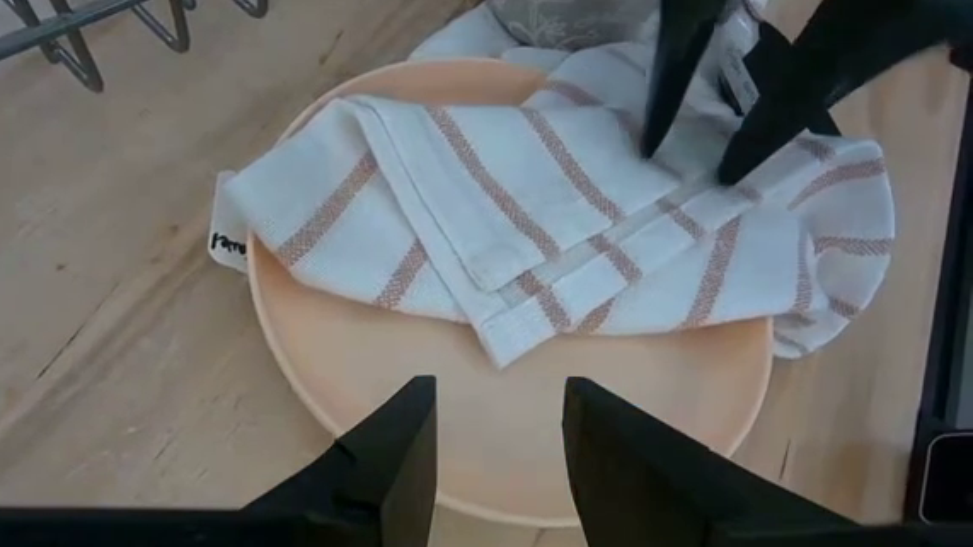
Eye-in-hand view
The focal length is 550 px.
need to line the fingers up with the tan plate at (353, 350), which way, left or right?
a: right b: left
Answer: b
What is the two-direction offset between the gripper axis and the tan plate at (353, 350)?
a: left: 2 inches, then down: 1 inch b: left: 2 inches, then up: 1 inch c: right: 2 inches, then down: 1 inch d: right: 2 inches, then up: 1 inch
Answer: a
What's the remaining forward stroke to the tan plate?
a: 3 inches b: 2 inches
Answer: a
